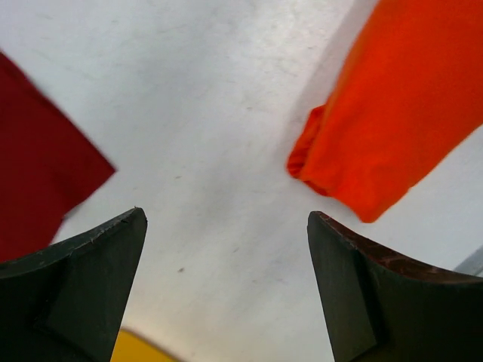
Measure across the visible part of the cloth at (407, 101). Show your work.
Real size ≈ 9.8 cm
Edges: (344, 63), (465, 137)
Size in the image = √((465 − 344)² + (137 − 63)²) = 142 px
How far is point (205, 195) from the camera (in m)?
0.29
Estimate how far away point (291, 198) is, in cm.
28.0
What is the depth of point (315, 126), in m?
0.24
